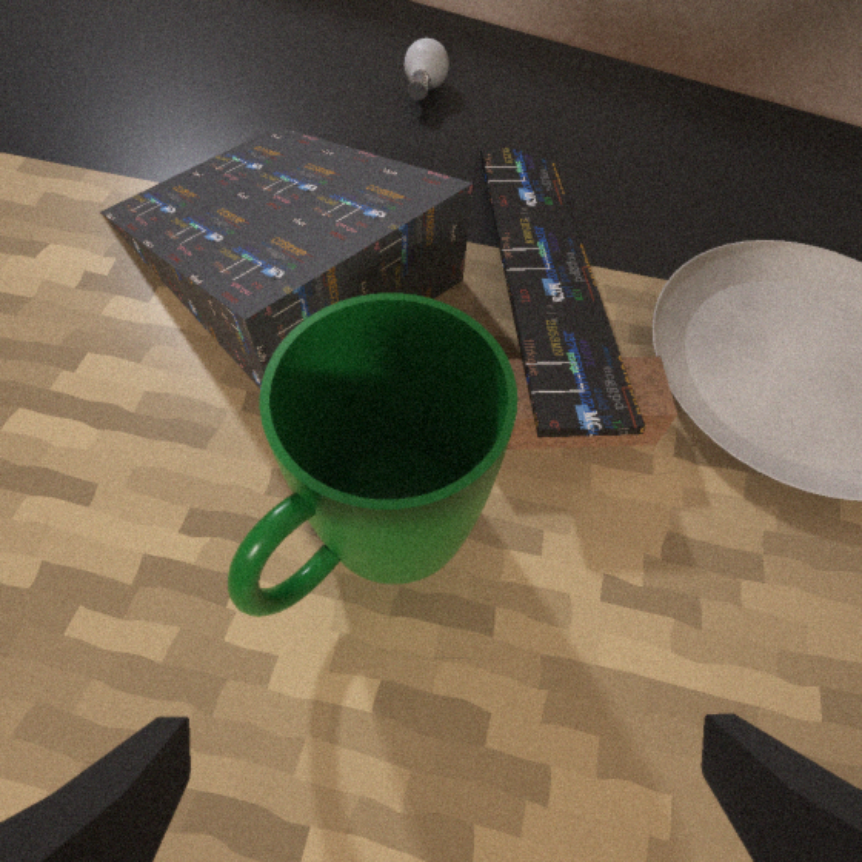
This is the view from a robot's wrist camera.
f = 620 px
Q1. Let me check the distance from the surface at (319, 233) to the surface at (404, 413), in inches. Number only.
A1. 3.9

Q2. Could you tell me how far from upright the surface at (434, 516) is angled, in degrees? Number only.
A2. 1

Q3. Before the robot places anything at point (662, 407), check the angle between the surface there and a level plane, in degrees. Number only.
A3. 2

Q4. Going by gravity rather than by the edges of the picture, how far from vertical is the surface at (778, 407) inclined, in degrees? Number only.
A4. 90

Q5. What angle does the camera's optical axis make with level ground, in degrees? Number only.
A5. 60

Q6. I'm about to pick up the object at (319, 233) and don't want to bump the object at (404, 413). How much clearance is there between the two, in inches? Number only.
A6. 1.7

